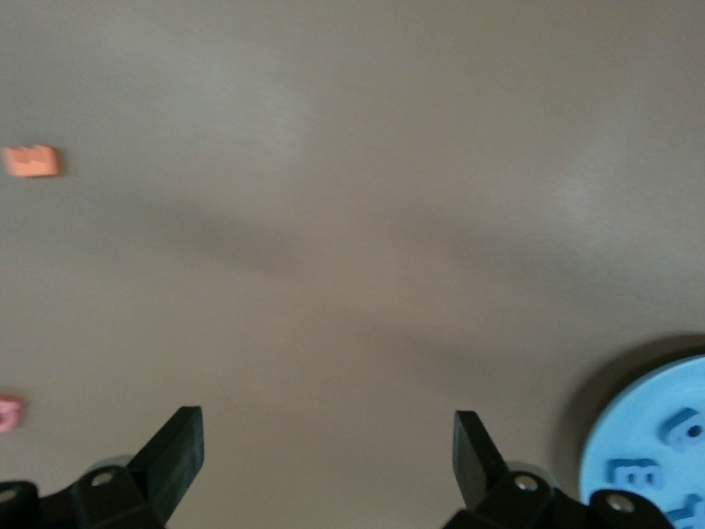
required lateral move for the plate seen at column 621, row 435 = right
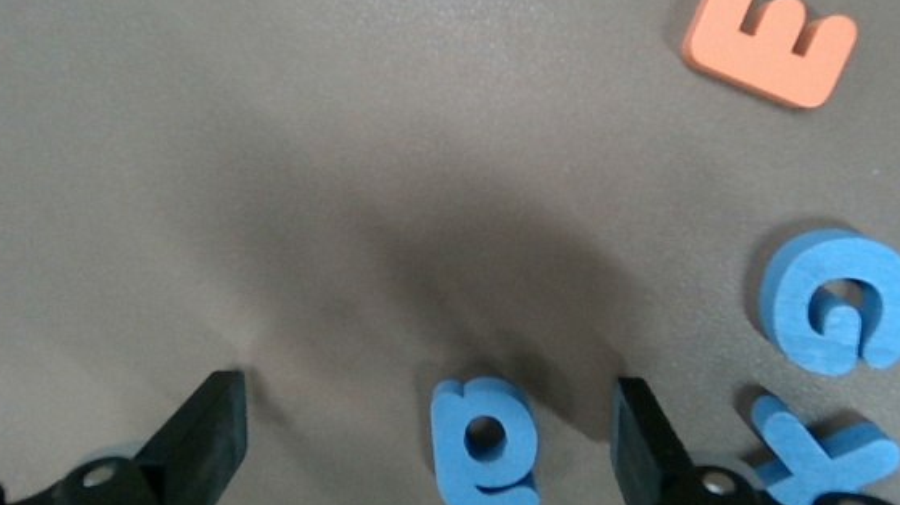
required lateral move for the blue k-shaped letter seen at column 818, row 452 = right
